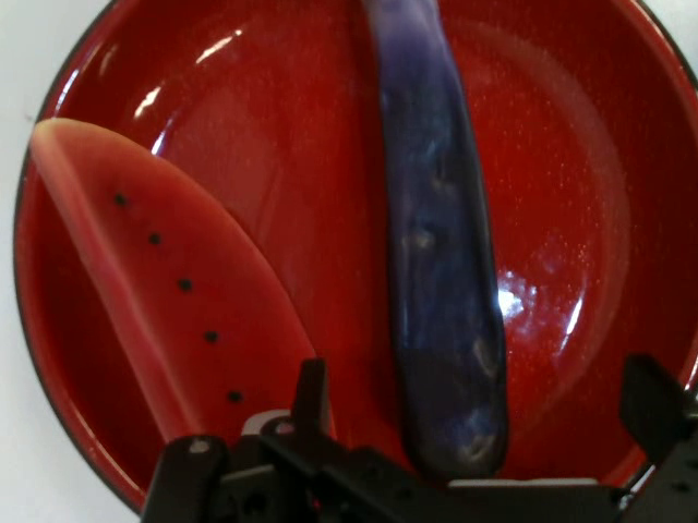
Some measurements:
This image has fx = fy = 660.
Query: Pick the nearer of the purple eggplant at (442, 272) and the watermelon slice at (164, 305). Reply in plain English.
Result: Between the purple eggplant at (442, 272) and the watermelon slice at (164, 305), the lens is nearest to the watermelon slice.
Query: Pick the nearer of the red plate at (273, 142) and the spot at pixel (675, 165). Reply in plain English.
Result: Between the red plate at (273, 142) and the spot at pixel (675, 165), the lens is nearest to the spot at pixel (675, 165).
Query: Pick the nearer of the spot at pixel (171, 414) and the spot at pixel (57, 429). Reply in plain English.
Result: Between the spot at pixel (171, 414) and the spot at pixel (57, 429), the lens is nearest to the spot at pixel (171, 414).
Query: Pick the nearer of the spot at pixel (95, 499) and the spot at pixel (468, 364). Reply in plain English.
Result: Between the spot at pixel (95, 499) and the spot at pixel (468, 364), the lens is nearest to the spot at pixel (468, 364).
